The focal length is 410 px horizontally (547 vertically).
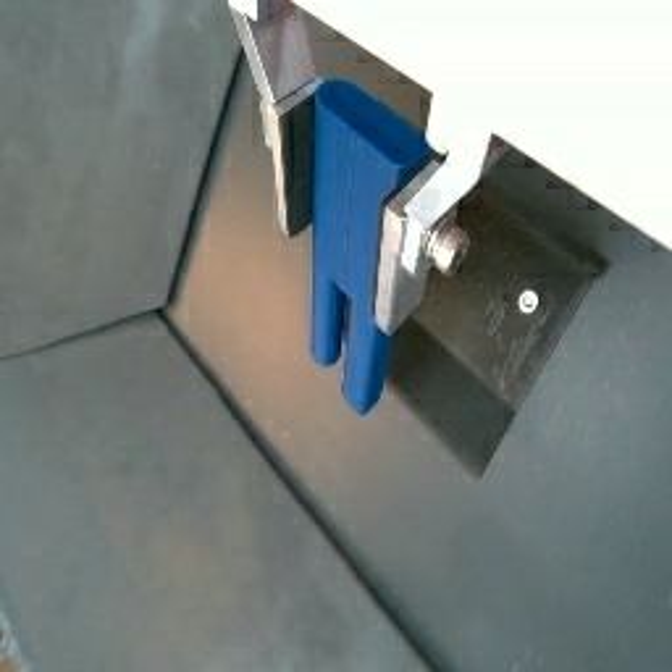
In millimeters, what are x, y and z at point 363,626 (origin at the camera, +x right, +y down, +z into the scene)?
(26, 158, 295)

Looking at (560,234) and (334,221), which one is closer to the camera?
(334,221)

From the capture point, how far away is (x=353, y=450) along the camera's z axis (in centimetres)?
31.3

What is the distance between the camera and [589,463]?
23.2 cm

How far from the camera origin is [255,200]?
343 mm

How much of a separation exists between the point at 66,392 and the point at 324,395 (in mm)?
252

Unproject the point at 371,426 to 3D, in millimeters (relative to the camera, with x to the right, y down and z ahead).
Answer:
(32, 50, 304)

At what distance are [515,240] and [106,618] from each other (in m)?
0.35

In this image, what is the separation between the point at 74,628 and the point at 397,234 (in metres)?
0.35

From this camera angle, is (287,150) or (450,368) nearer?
(287,150)

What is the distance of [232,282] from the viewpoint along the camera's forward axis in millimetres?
364

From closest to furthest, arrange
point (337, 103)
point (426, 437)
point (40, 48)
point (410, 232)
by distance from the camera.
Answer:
point (410, 232), point (337, 103), point (426, 437), point (40, 48)

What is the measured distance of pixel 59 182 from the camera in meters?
0.35

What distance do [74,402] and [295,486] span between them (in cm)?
21.7

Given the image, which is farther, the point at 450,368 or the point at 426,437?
the point at 426,437

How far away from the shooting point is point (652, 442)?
216 mm

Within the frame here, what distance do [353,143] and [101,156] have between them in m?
0.32

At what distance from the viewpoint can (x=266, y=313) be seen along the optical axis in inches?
13.64

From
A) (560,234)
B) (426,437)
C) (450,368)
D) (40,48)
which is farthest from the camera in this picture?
(40,48)

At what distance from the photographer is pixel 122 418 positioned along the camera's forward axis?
0.37 m

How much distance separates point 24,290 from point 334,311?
362mm

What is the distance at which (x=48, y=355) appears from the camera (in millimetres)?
404

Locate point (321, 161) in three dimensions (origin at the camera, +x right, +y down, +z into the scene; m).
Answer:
(-0.002, -0.042, 0.131)
